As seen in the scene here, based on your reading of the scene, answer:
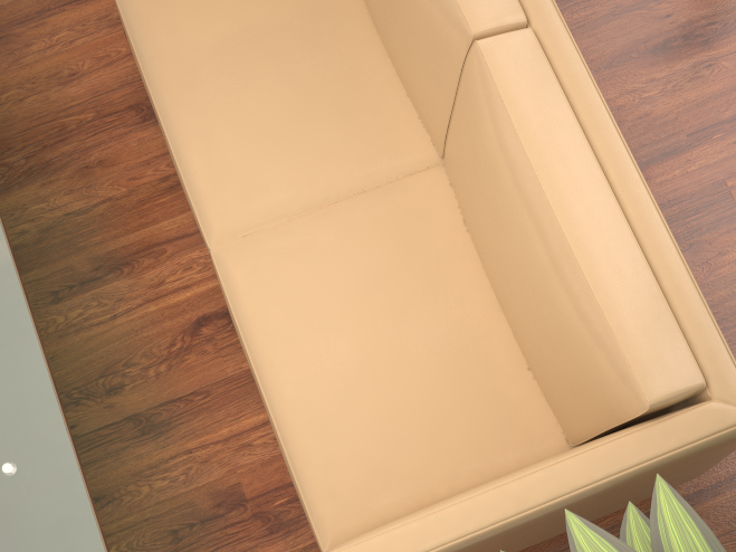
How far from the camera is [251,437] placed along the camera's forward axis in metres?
2.59

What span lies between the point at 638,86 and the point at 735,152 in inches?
13.1

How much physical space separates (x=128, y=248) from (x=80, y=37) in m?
0.69

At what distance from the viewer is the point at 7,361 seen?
212 centimetres

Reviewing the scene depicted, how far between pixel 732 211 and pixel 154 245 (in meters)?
1.59

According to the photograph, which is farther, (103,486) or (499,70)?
(103,486)

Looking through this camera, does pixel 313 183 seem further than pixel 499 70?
Yes

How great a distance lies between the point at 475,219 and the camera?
218 cm

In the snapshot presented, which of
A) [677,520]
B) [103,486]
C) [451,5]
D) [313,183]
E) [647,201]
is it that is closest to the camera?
[677,520]

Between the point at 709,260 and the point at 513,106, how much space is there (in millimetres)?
1013

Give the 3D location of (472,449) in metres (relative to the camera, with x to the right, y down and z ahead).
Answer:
(0.23, 0.38, 2.11)

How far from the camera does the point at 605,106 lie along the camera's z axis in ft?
6.39

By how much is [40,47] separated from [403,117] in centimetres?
126

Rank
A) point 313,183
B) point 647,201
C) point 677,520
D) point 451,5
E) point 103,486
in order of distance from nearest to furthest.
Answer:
point 677,520
point 647,201
point 451,5
point 313,183
point 103,486

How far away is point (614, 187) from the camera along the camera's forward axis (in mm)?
1878

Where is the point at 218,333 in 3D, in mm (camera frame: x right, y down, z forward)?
(-404, 158, 2699)

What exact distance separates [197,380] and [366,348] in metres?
0.66

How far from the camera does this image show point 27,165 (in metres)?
2.94

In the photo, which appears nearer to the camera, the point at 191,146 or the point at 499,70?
the point at 499,70

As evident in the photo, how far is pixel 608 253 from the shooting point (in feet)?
5.90

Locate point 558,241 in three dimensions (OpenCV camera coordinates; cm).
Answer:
(35, -6, 182)

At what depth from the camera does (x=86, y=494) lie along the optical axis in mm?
2000

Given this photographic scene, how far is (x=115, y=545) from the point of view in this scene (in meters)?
2.52
